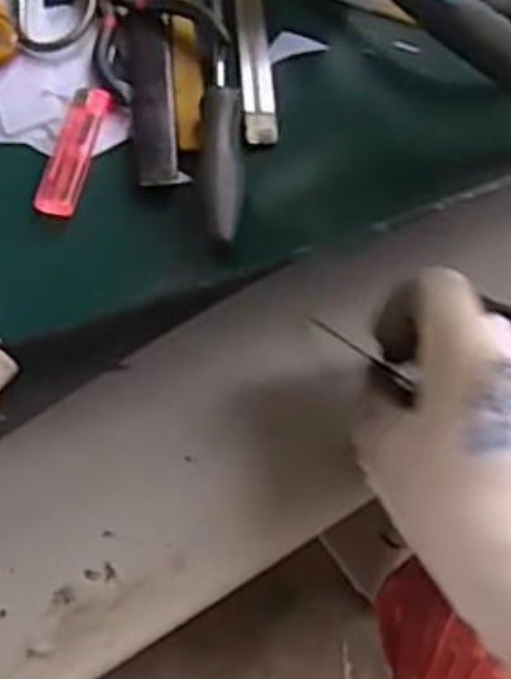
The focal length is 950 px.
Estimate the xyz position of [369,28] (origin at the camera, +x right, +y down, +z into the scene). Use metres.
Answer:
(0.067, -0.181, 0.558)

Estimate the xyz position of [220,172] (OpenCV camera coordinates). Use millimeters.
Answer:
(-17, -82, 468)

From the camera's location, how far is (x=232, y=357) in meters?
0.452

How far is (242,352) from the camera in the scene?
1.489ft

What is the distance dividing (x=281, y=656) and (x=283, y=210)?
0.761 metres

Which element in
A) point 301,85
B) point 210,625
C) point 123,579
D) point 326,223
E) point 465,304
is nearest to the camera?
point 465,304

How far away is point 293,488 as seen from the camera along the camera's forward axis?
16.12 inches

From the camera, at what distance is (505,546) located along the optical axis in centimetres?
32.3

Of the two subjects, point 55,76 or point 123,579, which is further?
point 55,76

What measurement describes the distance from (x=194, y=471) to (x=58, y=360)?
95 millimetres

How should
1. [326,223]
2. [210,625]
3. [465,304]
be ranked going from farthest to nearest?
1. [210,625]
2. [326,223]
3. [465,304]

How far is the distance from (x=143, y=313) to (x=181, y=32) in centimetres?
25.0

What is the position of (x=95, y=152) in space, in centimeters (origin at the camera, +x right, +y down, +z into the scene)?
(-8.4, -9.8, 50.0)

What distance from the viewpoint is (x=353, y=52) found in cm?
54.9

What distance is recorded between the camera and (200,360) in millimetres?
452

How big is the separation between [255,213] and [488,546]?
0.216 meters

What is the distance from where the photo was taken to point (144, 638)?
386 mm

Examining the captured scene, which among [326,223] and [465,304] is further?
[326,223]

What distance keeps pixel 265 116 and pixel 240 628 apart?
75.9 centimetres

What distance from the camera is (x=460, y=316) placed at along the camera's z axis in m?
0.348

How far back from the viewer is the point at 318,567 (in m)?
1.130

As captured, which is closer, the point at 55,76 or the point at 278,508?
the point at 278,508

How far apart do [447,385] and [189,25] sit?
304 mm
